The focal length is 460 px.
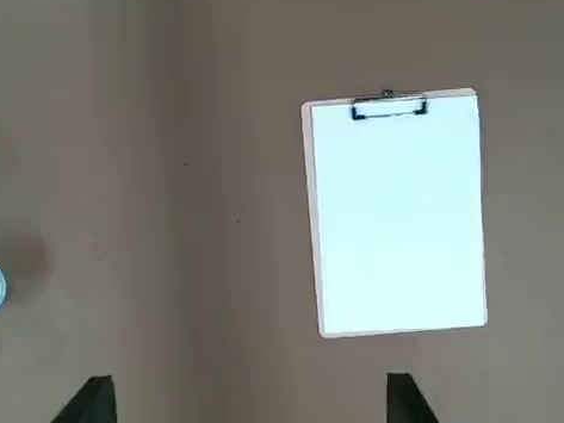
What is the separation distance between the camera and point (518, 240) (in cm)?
60.0

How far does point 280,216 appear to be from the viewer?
60.3 cm

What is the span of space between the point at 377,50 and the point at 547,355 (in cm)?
46.1

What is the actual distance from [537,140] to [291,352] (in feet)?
1.384

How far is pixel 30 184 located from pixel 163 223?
0.607ft

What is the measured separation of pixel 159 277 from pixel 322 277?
0.216 meters

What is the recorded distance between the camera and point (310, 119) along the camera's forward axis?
0.592m

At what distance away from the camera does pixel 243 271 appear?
1.999ft

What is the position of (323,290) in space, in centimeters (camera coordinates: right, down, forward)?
(5.5, 10.4, 60.8)

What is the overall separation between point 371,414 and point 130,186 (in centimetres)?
44.3

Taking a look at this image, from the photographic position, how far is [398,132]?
23.19 inches

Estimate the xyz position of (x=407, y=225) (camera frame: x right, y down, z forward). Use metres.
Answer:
(0.162, 0.019, 0.600)

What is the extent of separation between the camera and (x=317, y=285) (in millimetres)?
608

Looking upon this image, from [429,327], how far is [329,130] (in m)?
0.291

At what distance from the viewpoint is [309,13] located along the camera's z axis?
58.5 cm

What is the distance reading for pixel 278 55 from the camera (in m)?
0.589

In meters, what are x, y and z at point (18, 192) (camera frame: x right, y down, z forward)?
(-0.349, -0.025, 0.607)

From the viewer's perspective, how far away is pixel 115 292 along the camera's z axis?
24.19 inches
